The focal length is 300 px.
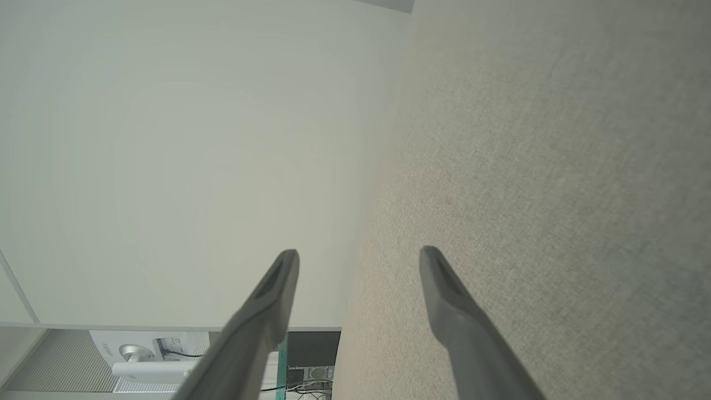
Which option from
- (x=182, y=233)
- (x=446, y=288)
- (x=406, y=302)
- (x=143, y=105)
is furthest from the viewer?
(x=182, y=233)

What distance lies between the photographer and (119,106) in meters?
0.648

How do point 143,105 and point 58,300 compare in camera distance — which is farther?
point 58,300

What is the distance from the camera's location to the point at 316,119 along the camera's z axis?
712mm

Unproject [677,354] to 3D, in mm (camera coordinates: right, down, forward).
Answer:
(101, 48, 84)

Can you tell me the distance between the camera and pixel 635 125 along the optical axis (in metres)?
0.104

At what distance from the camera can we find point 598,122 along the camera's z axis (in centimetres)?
11.8

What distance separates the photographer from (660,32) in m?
0.100

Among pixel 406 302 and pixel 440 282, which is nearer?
pixel 440 282

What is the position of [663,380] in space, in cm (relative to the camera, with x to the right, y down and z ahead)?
(9.9, 5.8, 8.6)

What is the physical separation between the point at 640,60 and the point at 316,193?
0.717 m

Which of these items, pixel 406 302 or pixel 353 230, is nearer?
pixel 406 302

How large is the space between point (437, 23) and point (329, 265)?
2.414 ft

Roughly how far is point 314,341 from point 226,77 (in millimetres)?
1592

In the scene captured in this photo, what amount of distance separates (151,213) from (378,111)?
0.622m

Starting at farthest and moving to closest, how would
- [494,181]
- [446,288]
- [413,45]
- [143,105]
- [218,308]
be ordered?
[218,308], [143,105], [413,45], [494,181], [446,288]

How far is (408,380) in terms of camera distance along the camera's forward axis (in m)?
0.246

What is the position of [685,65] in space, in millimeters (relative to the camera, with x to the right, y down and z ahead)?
(103, -43, 92)

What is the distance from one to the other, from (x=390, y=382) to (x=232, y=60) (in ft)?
2.150

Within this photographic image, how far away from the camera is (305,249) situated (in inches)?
33.89

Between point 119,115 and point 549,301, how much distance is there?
827 mm

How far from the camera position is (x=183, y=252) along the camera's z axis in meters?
0.816

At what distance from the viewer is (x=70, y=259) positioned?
2.545 ft
